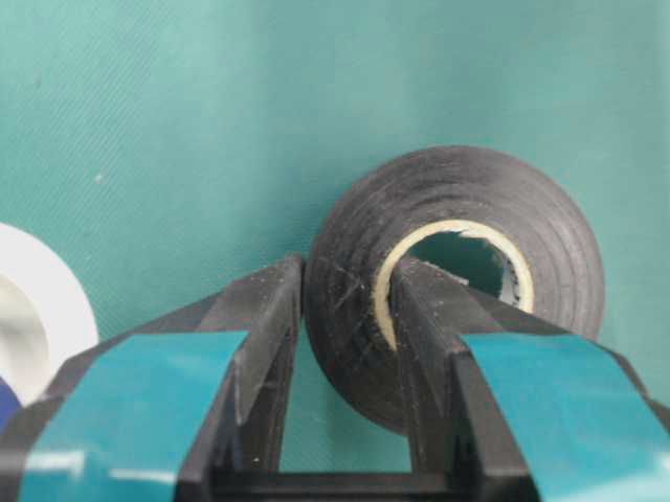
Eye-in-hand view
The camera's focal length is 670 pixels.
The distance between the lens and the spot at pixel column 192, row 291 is 19.1 cm.
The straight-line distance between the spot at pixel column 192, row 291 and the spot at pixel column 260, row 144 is 4.6 cm.
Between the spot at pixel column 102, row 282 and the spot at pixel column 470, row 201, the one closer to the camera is the spot at pixel column 470, row 201.
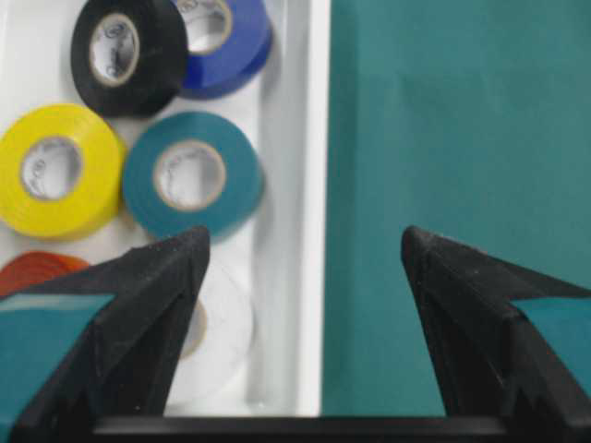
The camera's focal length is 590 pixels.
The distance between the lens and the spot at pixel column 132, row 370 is 13.1 cm.
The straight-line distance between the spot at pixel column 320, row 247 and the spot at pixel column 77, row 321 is 18.2 cm.
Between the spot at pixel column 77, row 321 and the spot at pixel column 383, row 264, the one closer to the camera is the spot at pixel column 77, row 321.
